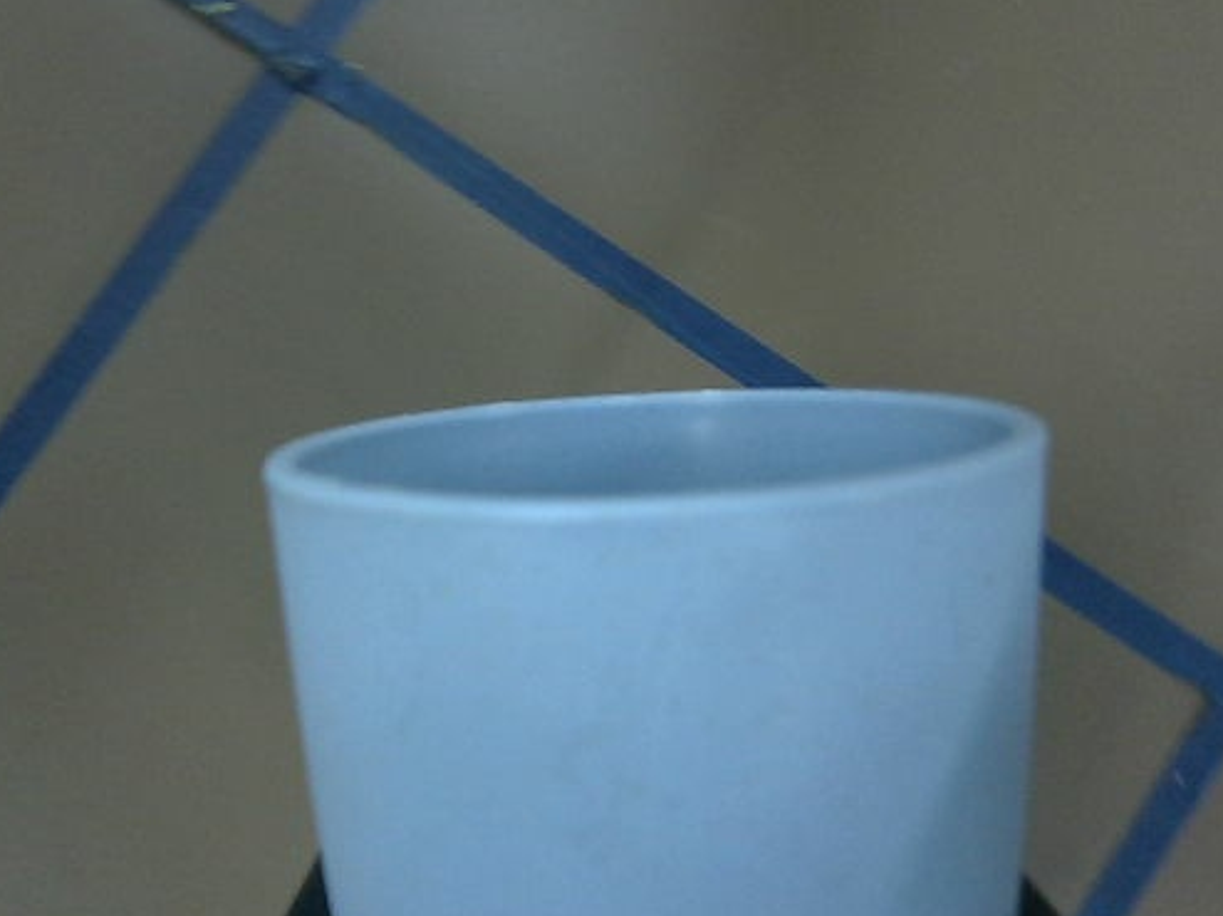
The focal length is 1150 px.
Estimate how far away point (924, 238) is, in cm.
25.5
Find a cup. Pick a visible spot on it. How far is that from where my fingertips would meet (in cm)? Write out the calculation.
Where the fingertips would meet: pixel (651, 882), depth ≈ 16.0 cm
Cup: pixel (664, 667), depth ≈ 10.6 cm
Ahead = object depth − fingertip depth = 10.6 − 16.0 = -5.4 cm
Right of the fingertips ≈ -0.3 cm
Down from the fingertips ≈ -3.9 cm
Total distance = √(ahead² + right² + down²) = √((-5.4)² + (-0.3)² + (-3.9)²) = 6.7 cm
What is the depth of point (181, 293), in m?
0.244
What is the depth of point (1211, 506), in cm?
25.2
